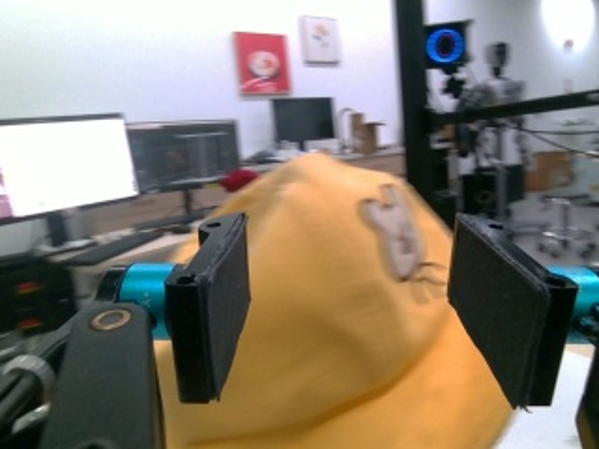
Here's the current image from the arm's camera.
Depth order question: does the surface at (276, 259) come after the surface at (167, 57) going away from the camera? Yes or no?
No.
How far back from the lens is the surface at (371, 88), in feet?
Seen from the camera, the surface at (371, 88) lies at a depth of 13.5 ft.
Report the depth value at the surface at (598, 231). Report lengths in feet.
The photo places the surface at (598, 231) at a depth of 10.4 ft.
Are the camera and the surface at (62, 150) less than 2.8 ft apart? Yes or no?
No.
Check whether the distance from the camera to the surface at (182, 23) exceeds 7.1 ft. Yes or no?
Yes.
I need to know: is the surface at (274, 283) over 0.2 ft from the camera? Yes or no?
Yes.
